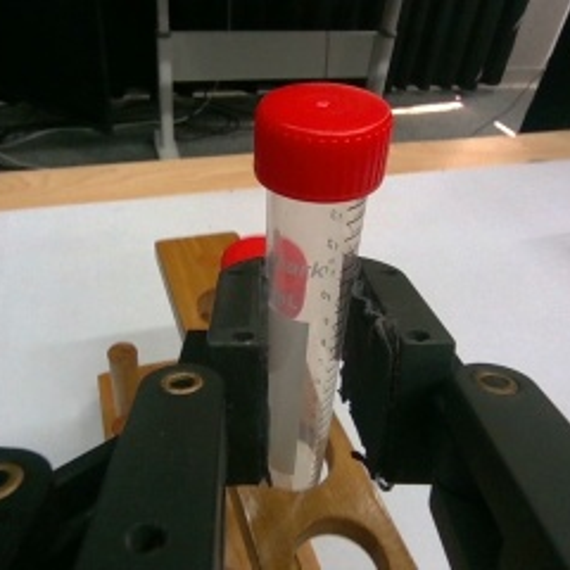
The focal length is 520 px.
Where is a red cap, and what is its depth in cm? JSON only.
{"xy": [324, 122], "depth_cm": 6.6}
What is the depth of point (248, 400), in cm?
7.9
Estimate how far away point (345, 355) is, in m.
0.10
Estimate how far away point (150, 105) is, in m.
2.11
